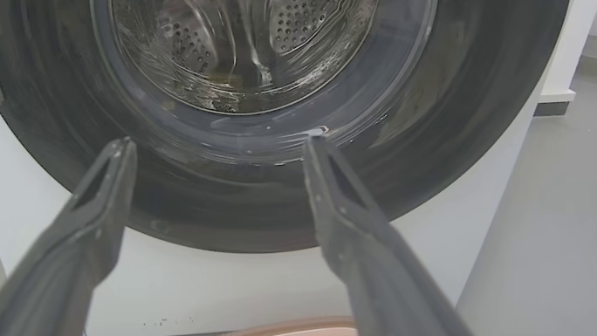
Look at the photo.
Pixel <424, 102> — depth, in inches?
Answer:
Pixel <424, 102> sits about 16.8in away.
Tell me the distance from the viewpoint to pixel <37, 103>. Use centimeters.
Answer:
About 34.3cm.
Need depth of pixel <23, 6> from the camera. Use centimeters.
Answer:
30.0cm or so.
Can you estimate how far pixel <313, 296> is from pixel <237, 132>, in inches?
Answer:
Estimated: 10.6in.
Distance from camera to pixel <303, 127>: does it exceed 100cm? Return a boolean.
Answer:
false
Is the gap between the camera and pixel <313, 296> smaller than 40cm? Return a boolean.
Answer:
false
